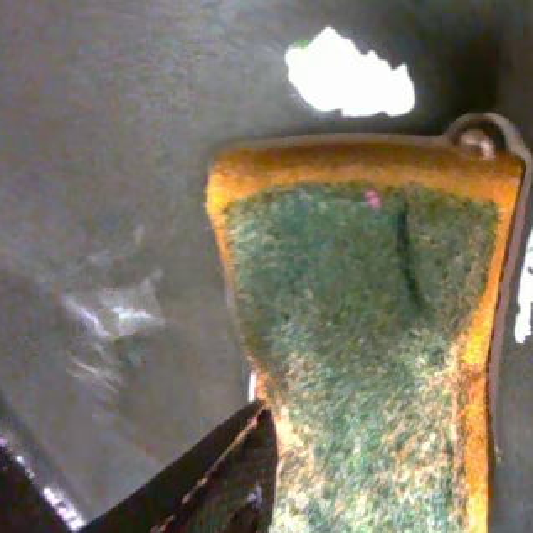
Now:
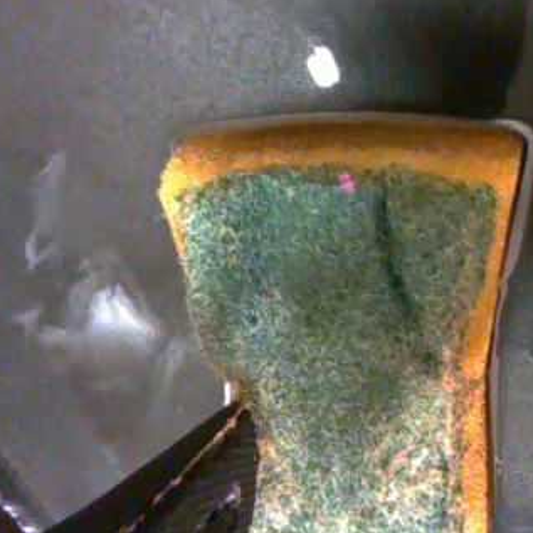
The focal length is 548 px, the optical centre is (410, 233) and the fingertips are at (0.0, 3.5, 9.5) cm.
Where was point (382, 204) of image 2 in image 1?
[402, 218]
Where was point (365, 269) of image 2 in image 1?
[387, 274]
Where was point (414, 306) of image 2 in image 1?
[426, 307]
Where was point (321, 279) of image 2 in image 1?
[348, 282]
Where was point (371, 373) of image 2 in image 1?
[389, 364]
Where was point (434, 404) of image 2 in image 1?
[442, 393]
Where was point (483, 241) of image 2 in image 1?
[486, 250]
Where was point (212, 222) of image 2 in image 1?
[257, 232]
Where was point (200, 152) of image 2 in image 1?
[239, 168]
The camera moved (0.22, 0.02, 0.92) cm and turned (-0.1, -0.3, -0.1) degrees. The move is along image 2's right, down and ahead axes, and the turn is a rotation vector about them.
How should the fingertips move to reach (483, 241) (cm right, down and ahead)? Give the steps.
In image 1: (486, 250)
Lens distortion: small
With the camera's turn undone = (486, 250) rotated by (0.1, 0.3, 0.1) degrees = (489, 249)
Parallax in y = 249 - 241 = 8 px, too small to triangulate
Depth ≈ 8.8 cm
Right of the camera = (x - centre x) * depth / focal length = (483 - 410) * 8.8 / 548 = 1.2 cm
Down from the camera = (y - centre y) * depth / focal length = (241 - 233) * 8.8 / 548 = 0.1 cm
From the fingertips = (right, down, depth) - fingertips = (1.2, 0.1, 8.8) - (0.0, 3.5, 9.5) = (1.2, -3.4, -0.7) cm
Between the fingers? no
